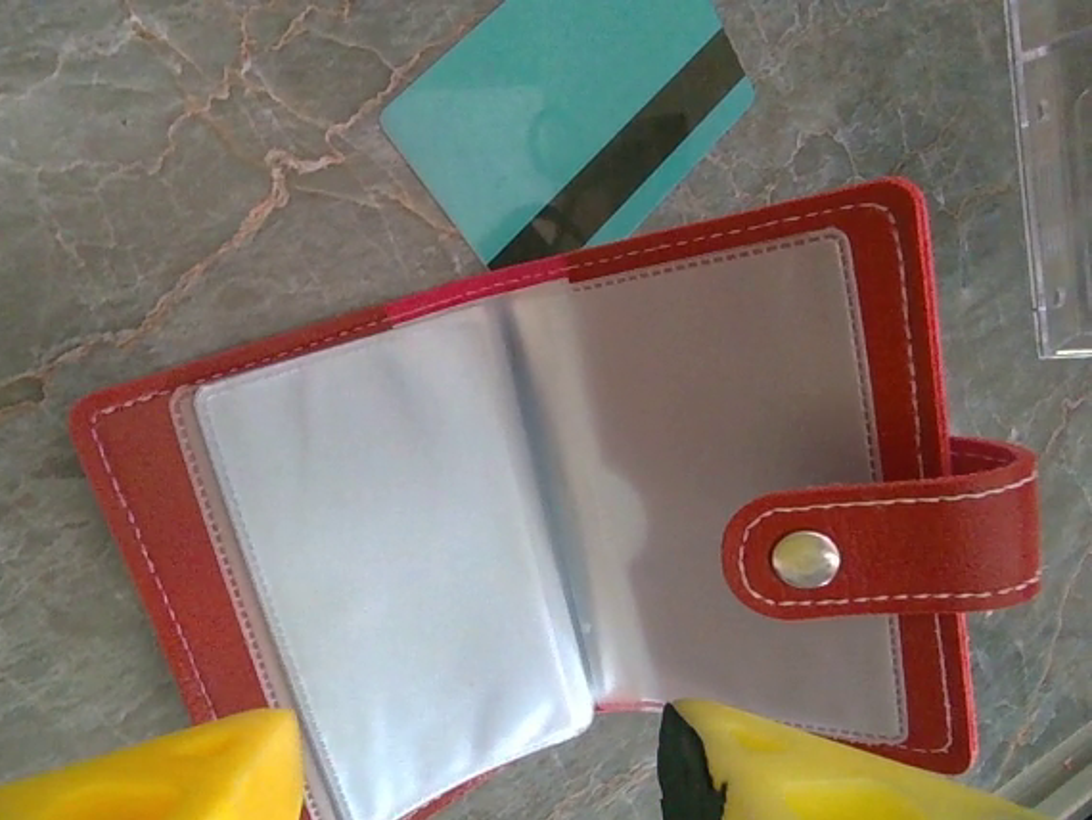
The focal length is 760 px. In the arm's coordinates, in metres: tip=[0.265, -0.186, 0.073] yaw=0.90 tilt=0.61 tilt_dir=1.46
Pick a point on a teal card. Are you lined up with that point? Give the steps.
Teal card: at (537, 106)
Where the gripper would land if lowered straight down: (336, 617)
Gap right in the picture ≈ 0.050 m
Gap up in the picture ≈ 0.098 m
Picture right, in the arm's axes = (cos(yaw), sin(yaw)) = (cos(0.90), sin(0.90)) = (0.622, 0.783)
Picture up, in the arm's axes = (-sin(yaw), cos(yaw)) = (-0.783, 0.622)
Move = gap right * picture right + gap up * picture up = 0.050 * (0.622, 0.783) + 0.098 * (-0.783, 0.622) = (-0.046, 0.100) m
Target = tip + move = (0.265, -0.186) + (-0.046, 0.100) = (0.219, -0.086) m
Length of the move = sqrt((-0.046)^2 + 0.100^2) = 0.110 m
Lined up (within 0.02 m)? 0.110 >= 0.02, so no
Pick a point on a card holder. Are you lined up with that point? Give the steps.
Card holder: at (441, 518)
Where the gripper would land if lowered straight down: (336, 617)
Gap right in the picture ≈ 0.021 m
Gap up in the picture ≈ 0.017 m
Picture right, in the arm's axes = (cos(yaw), sin(yaw)) = (cos(0.90), sin(0.90)) = (0.622, 0.783)
Picture up, in the arm's axes = (-sin(yaw), cos(yaw)) = (-0.783, 0.622)
Move = gap right * picture right + gap up * picture up = 0.021 * (0.622, 0.783) + 0.017 * (-0.783, 0.622) = (0.000, 0.027) m
Target = tip + move = (0.265, -0.186) + (0.000, 0.027) = (0.265, -0.159) m
Length of the move = sqrt(0.000^2 + 0.027^2) = 0.027 m
Lined up (within 0.02 m)? 0.027 >= 0.02, so no
